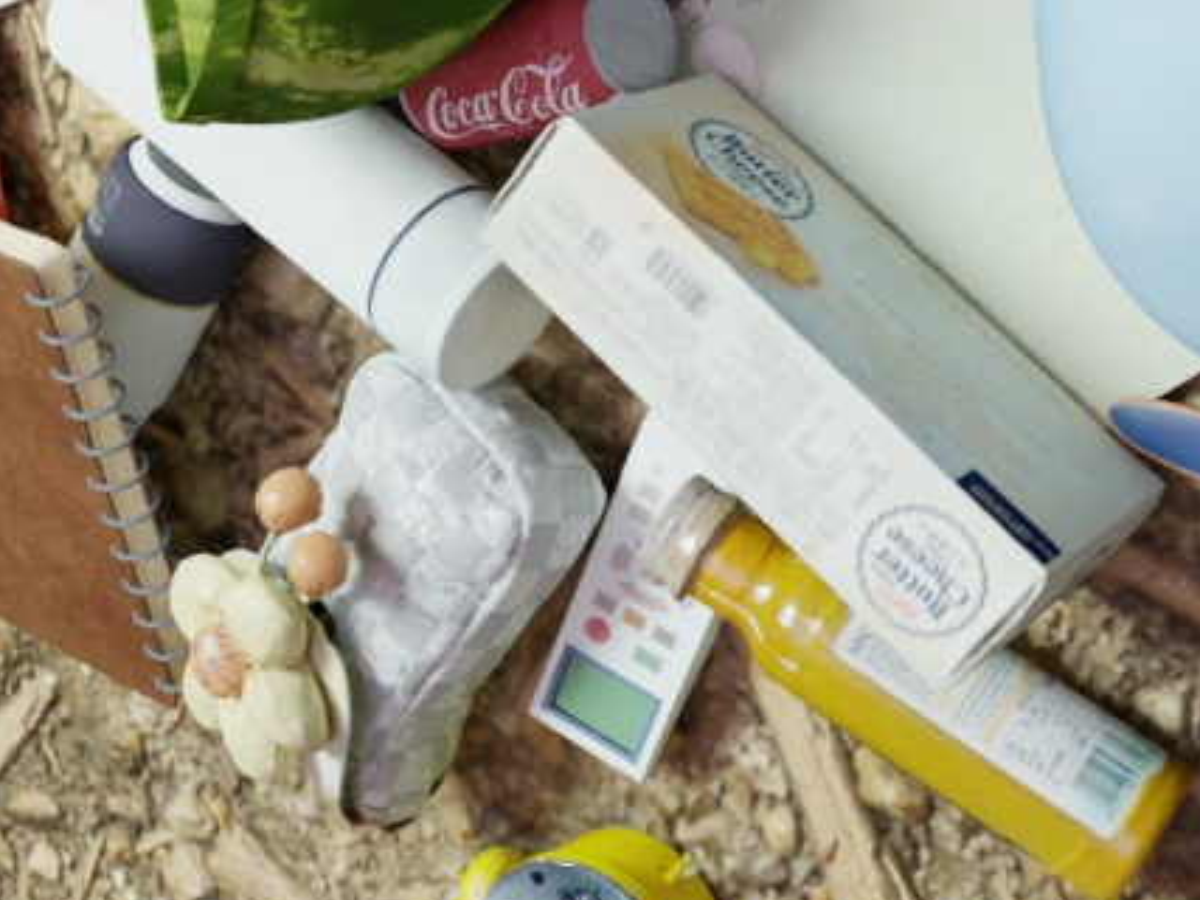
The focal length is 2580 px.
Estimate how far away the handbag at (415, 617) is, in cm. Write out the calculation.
Edge pixels: (501, 381), (256, 776)
Physical size ≈ 17.1 cm
Apparent size = √((501 - 256)² + (776 - 381)²) = 465 px
Distance = focal length × physical size / apparent size = 2580 × 17.1 / 465 = 94.9 cm
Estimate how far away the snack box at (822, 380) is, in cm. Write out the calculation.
Edge pixels: (563, 117), (1063, 596)
Physical size ≈ 22.3 cm
Apparent size = √((1063 - 563)² + (596 - 117)²) = 692 px
Distance = focal length × physical size / apparent size = 2580 × 22.3 / 692 = 83.1 cm
